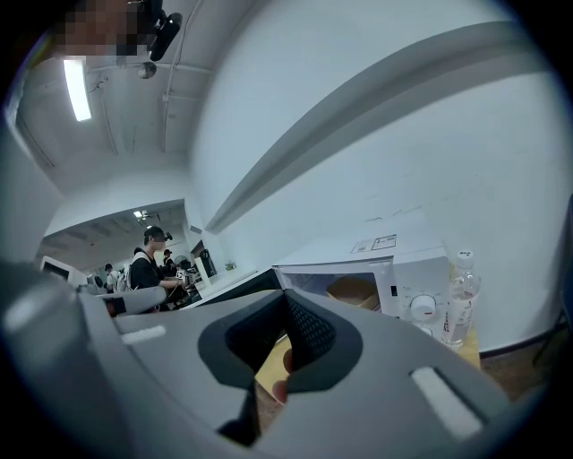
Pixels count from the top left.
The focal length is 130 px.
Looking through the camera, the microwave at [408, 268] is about 148 millimeters away.
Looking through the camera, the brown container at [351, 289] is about 381 millimeters away.
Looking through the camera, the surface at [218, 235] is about 2015 millimeters away.
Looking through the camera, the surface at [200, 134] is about 1309 millimeters away.
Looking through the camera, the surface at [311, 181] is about 685 millimeters away.
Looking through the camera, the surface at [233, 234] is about 1601 millimeters away.
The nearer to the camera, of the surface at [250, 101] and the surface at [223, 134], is the surface at [250, 101].
